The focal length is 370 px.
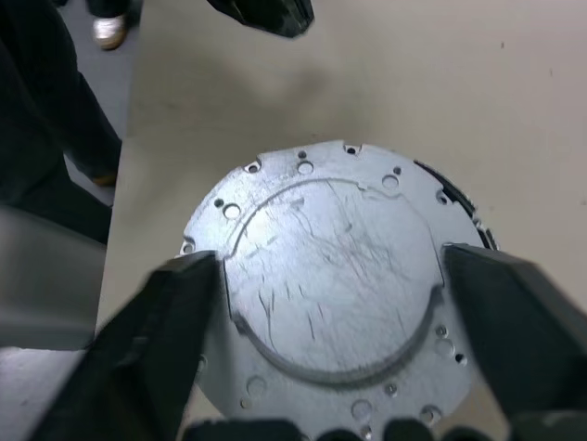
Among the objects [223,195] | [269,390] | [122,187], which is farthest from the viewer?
[122,187]

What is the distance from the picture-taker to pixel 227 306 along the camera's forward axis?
9.2 cm

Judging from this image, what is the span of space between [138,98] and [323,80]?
94 mm

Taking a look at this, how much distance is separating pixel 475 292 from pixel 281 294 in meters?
0.05

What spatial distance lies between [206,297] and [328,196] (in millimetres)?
42

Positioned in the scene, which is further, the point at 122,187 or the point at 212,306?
the point at 122,187

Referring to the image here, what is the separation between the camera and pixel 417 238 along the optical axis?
0.315ft

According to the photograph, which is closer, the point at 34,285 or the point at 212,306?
the point at 212,306

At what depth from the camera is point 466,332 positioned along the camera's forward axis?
8.6 cm

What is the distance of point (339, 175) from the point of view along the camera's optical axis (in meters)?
0.10

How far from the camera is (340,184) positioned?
10.2 centimetres

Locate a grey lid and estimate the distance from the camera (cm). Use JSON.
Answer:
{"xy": [330, 277], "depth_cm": 9.2}

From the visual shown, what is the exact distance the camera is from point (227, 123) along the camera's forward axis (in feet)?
0.56

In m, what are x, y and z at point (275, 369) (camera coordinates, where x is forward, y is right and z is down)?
(0.086, -0.004, 0.035)

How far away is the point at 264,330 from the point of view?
0.289 feet

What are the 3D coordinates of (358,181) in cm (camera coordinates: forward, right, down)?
(10.2, 1.8, -1.1)

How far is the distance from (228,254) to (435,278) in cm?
5.4

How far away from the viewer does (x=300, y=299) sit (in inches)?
3.55
